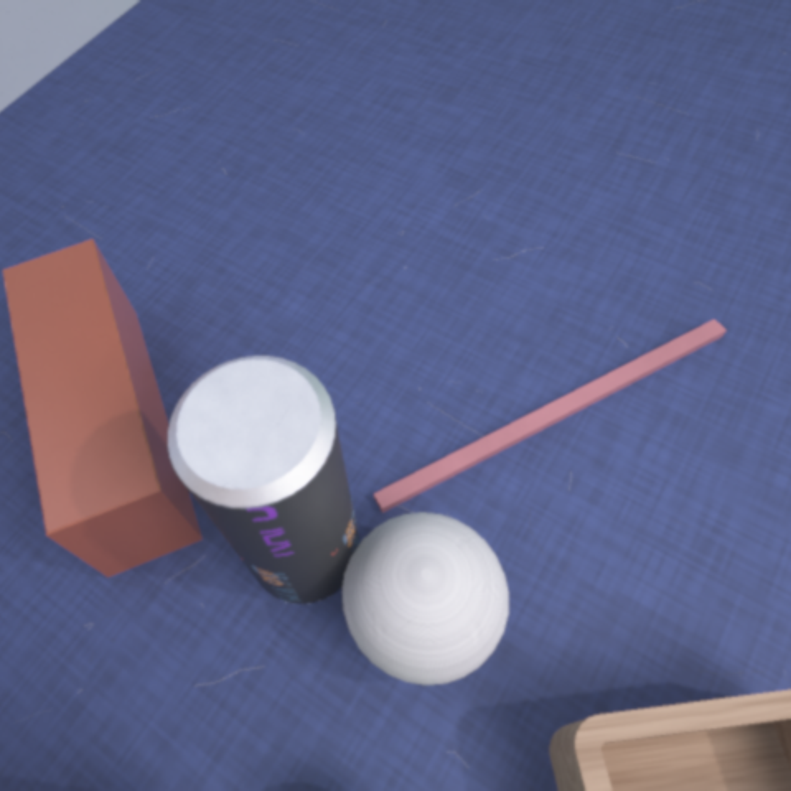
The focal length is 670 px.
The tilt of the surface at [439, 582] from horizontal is 9°.
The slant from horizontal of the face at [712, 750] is 0°.
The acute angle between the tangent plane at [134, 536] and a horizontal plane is 90°.
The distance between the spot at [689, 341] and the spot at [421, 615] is 22.0 cm.
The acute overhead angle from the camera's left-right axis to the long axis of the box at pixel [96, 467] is 66°.
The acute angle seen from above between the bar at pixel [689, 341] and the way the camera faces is 62°.
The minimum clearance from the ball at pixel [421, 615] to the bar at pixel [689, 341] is 2.5 cm.
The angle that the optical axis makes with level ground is 60°.
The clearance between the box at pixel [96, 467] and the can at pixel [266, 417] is 2.5 cm.
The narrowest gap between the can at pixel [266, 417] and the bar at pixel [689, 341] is 1.5 cm.
